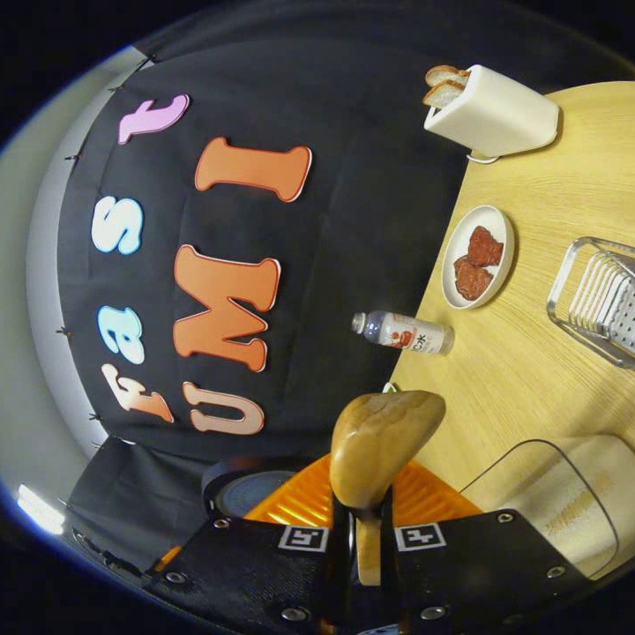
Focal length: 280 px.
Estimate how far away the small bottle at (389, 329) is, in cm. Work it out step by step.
True span ~ 18.8 cm
Opposite edges: (352, 321), (452, 344)
Span in the image = sqrt((452 - 352)**2 + (344 - 321)**2) = 103 px
Distance from the camera = focal length * true span / span in the image = 280 * 18.8 / 103 = 51.1 cm
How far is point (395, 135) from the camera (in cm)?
55.2
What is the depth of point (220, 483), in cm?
30.4
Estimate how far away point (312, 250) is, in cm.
67.5
